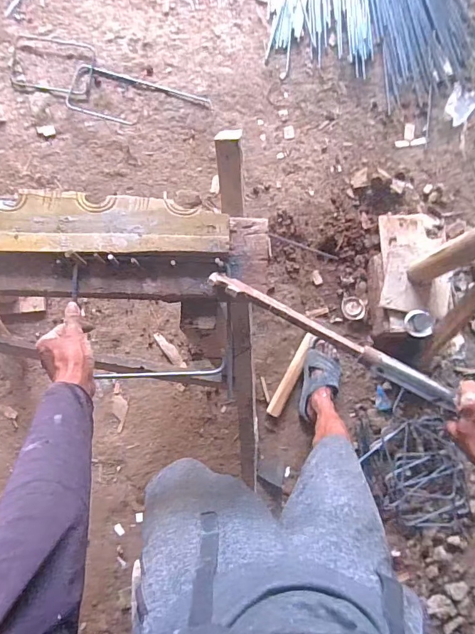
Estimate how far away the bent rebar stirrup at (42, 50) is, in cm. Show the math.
Edges: (11, 58), (93, 74)
Physical size: about 26.5 cm
Size in the image = sqrt((93 - 11)^2 + (74 - 58)^2) = 84 px
Focal length: about 410 px
Depth = focal length * physical size / size in the image = 410 * 26.5 / 84 = 129.3 cm
